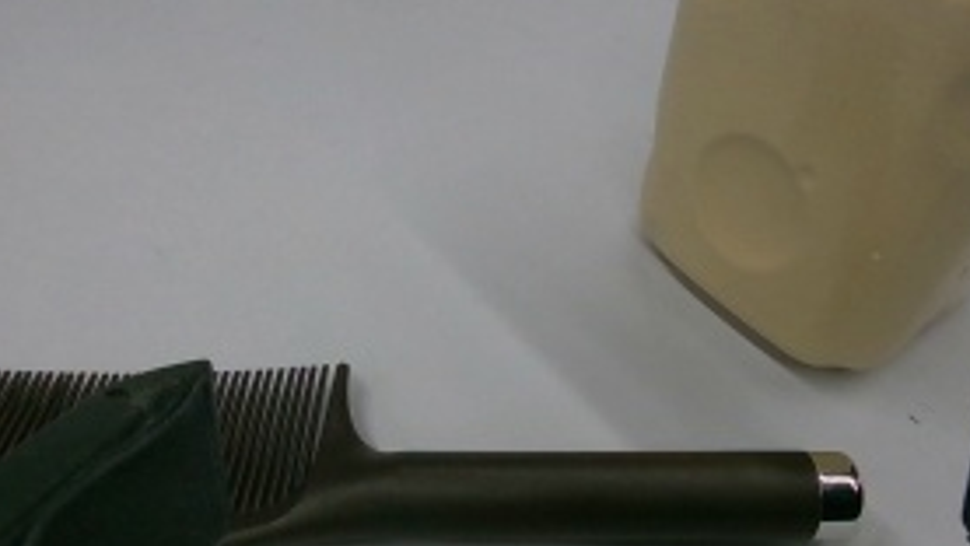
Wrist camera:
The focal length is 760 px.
Q1. Teleop here, how wide is the handle @ (506,498) so I can set the jaws (m)?
A1. 0.017

Q2. Depth estimate for the comb @ (320,488), please. [m]
A2. 0.157

Q3. I'd like the real length of the handle @ (506,498), please. [m]
A3. 0.113

Q4. Say the depth of the handle @ (506,498). [m]
A4. 0.154

